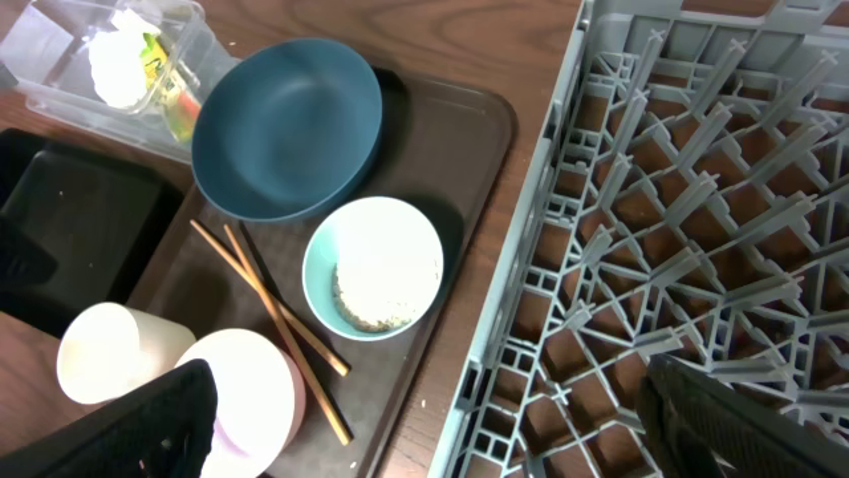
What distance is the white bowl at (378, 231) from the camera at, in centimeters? about 38.9 centimeters
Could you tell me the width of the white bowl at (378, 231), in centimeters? about 12.1 centimeters
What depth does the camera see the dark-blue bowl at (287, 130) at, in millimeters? about 470 millimeters
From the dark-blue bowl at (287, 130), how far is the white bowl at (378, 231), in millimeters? about 175 millimeters
